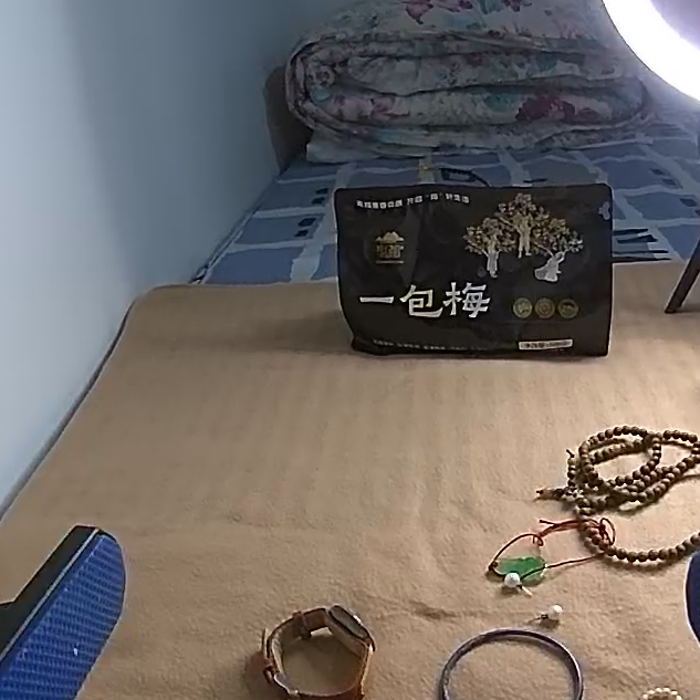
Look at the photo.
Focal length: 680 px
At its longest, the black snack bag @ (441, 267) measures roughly 9.2 inches.
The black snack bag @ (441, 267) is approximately 5.7 inches in width.
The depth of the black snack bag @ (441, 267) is 22.9 inches.
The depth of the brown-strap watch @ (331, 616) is 13.4 inches.
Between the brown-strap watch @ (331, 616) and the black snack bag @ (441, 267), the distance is 12.9 inches.
